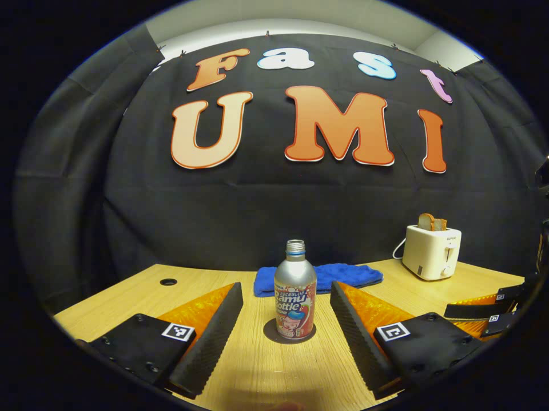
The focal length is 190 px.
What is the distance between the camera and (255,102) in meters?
0.52

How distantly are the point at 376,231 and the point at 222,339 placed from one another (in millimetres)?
595

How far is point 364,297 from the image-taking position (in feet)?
0.35

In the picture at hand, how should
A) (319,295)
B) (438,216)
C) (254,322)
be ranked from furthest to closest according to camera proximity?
(438,216) > (319,295) > (254,322)

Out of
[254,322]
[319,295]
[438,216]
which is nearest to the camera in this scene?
[254,322]

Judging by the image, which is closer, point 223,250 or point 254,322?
point 254,322

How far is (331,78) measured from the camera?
0.51 metres

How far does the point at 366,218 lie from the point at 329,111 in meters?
0.41

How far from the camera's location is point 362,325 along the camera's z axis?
0.236 ft

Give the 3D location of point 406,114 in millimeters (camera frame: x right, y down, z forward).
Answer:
(509, -412, 489)

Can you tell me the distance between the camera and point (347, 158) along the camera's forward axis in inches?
19.46

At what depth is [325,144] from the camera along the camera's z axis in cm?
49.3

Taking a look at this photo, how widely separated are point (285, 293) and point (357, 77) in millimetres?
830

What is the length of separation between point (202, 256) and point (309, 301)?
444 millimetres

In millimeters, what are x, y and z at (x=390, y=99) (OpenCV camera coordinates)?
(440, -475, 484)

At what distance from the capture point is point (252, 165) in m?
0.51

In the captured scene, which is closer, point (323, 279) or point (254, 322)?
point (254, 322)

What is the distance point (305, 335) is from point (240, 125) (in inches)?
24.30

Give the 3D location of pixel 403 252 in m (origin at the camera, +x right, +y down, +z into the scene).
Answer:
(0.501, 0.209, 0.562)

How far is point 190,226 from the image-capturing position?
533 mm

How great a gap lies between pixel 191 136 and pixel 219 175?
19.9 cm

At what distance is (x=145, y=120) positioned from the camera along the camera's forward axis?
21.72 inches

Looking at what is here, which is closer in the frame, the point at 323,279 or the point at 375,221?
the point at 323,279
